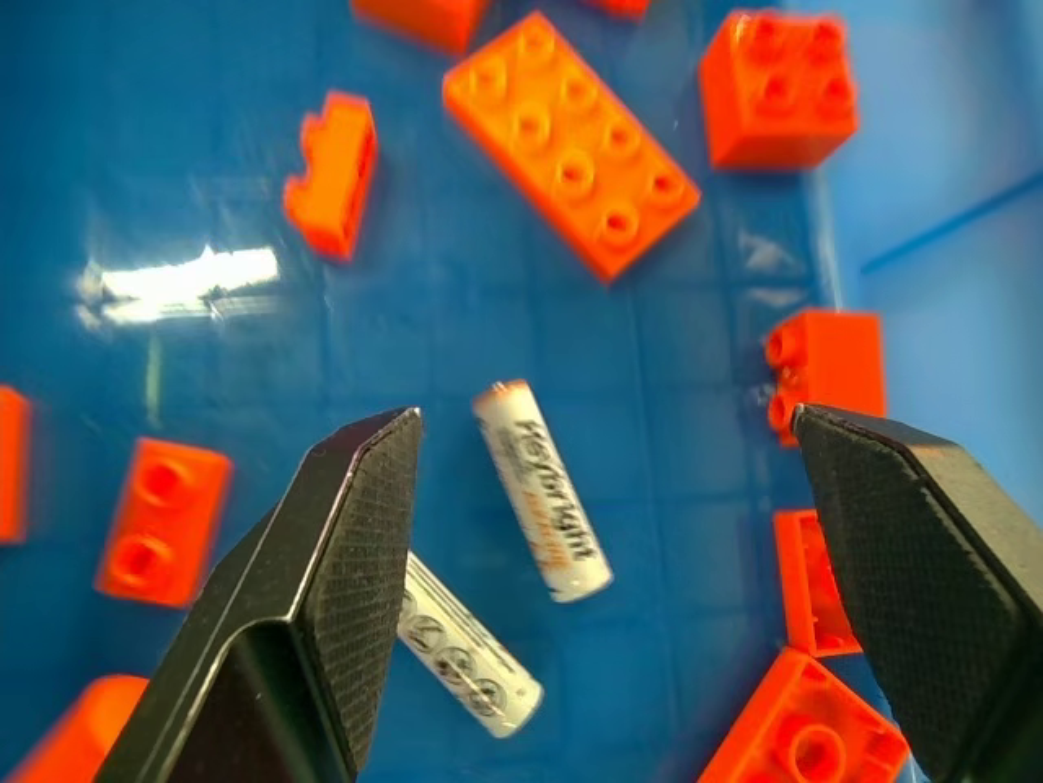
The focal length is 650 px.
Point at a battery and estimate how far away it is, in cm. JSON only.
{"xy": [556, 526], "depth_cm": 13.4}
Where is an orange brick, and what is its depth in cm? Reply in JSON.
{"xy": [530, 101], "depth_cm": 15.2}
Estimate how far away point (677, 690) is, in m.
0.14
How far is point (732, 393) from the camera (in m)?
0.15
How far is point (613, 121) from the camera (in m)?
0.15
